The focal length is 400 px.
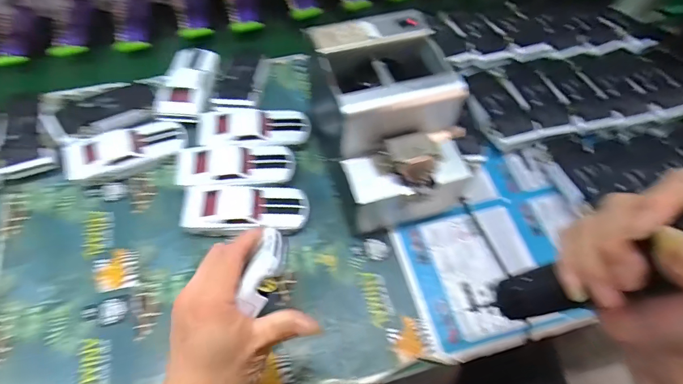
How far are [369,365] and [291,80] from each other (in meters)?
0.394

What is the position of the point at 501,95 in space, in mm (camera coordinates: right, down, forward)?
(211, -127, 527)

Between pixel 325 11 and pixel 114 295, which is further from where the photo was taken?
pixel 325 11

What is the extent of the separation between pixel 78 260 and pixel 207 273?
0.694 ft

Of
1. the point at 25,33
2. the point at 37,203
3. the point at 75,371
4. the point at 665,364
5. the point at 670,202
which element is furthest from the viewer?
the point at 25,33

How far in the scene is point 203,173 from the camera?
447 millimetres

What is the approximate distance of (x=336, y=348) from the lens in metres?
0.389

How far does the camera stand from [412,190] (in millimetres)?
397

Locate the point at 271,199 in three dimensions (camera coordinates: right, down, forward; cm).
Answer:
(-7.8, 0.9, 44.2)

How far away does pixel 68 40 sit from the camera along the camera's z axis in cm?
56.0

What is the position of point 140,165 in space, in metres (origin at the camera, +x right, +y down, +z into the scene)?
(-0.240, -0.032, 0.467)

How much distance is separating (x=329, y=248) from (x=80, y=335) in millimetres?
265

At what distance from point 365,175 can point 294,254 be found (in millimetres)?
123

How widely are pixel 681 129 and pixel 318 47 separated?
1.698ft

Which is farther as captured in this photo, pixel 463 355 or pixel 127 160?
pixel 127 160

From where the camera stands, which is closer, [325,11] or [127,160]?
[127,160]

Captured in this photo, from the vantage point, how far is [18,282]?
0.409 m

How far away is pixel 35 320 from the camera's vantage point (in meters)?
0.390

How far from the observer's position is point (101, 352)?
1.235 feet

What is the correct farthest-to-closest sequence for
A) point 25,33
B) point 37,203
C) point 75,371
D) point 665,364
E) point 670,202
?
point 25,33 → point 37,203 → point 75,371 → point 665,364 → point 670,202

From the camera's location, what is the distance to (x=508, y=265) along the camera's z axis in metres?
0.437

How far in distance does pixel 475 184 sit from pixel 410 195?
0.133m

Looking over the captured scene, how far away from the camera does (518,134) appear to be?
1.641 ft
